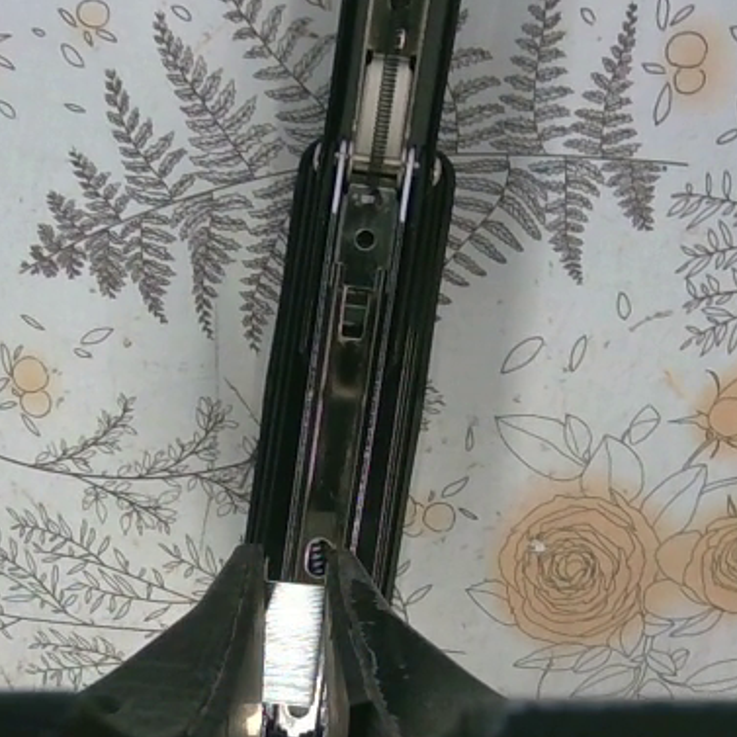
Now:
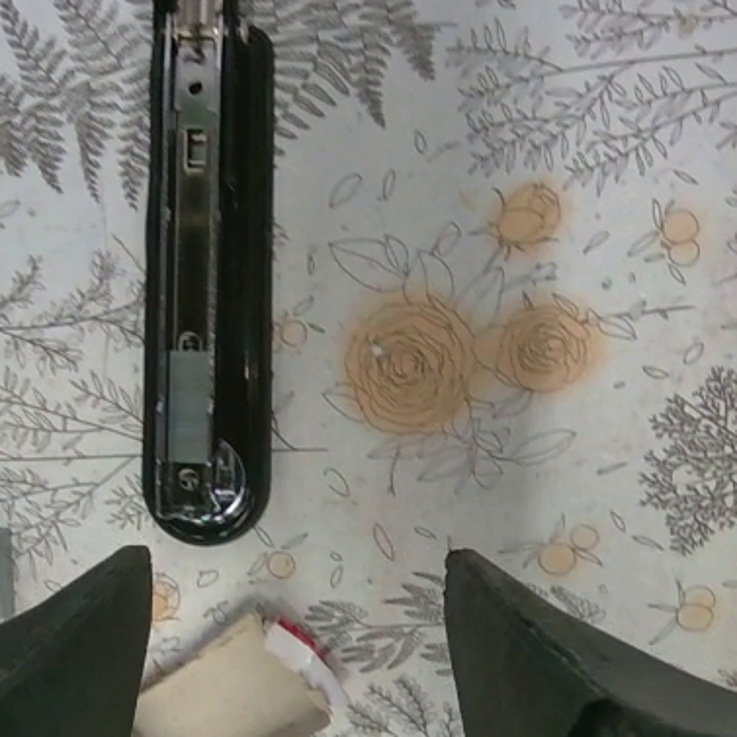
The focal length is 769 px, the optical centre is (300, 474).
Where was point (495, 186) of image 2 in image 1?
[711, 368]
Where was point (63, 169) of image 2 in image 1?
[170, 294]
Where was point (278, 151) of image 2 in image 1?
[443, 300]
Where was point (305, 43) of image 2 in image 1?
[492, 171]
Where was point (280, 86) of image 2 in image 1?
[455, 222]
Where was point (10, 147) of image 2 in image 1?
[106, 262]
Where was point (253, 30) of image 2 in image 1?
[439, 162]
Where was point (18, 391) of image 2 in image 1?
[95, 549]
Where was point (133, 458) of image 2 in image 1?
hidden
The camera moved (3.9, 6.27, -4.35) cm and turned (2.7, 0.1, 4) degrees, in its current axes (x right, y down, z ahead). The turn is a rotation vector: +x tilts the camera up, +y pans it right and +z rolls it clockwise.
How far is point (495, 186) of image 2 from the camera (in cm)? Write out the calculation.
Same point in image 1: (711, 368)
Lens distortion: small
Corrected for the turn = (711, 368) rotated by (-2.7, -0.1, -4) degrees = (700, 377)
Disparity in x = 700 - 495 = 205 px
Pixels from centre = 700 - 300 = 400 px
Depth = (focal length * move right - pixels from centre * move ahead) / disparity = (769 * 3.9 - 400 * (-4.35)) / 205 = (2999.1 - (-1740)) / 205 = 4739.1 / 205 = 23.1 cm
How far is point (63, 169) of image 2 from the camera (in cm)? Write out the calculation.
Same point in image 1: (170, 294)
Lens distortion: small
Corrected for the turn = (170, 294) rotated by (-2.7, -0.1, -4) degrees = (159, 341)
Disparity in y = 341 - 169 = 172 px
Pixels from centre = 341 - 474 = -133 px
Depth = (focal length * move down - pixels from centre * move ahead) / disparity = (769 * 6.27 - (-133) * (-4.35)) / 172 = (4821.63 - 578.55) / 172 = 4243.08 / 172 = 24.7 cm
